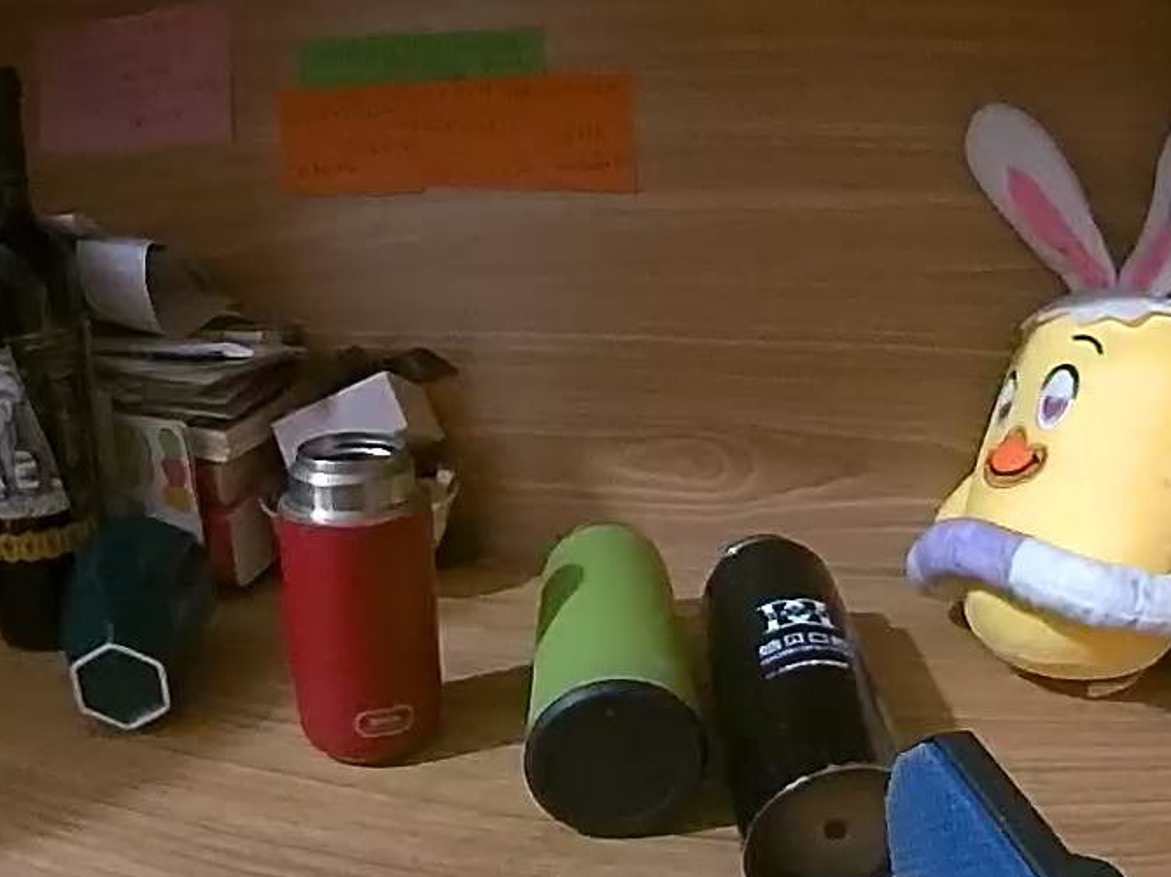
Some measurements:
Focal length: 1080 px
[request] With a horizontal ruler's zero at the left edge of the photo, which has the larger reading, the green cup at x=610, y=688 or the red cup at x=347, y=515?
[reply] The green cup
[request] In a mirrored copy of the camera image, which side of the red cup at x=347, y=515 would the black cup at x=795, y=704 appear on: left or right?
[reply] Left
[request] If a robot that mixes up left and right were told to grab the one on the right in this view, which of the green cup at x=610, y=688 or the black cup at x=795, y=704 would it grab?
[reply] The green cup
